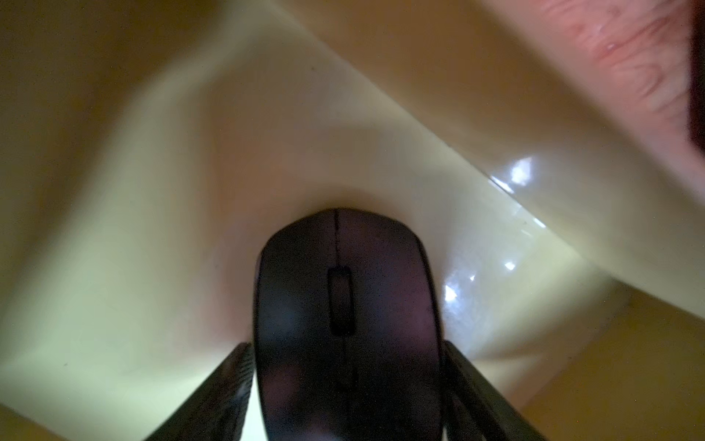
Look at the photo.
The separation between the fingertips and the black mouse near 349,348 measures 2 centimeters.
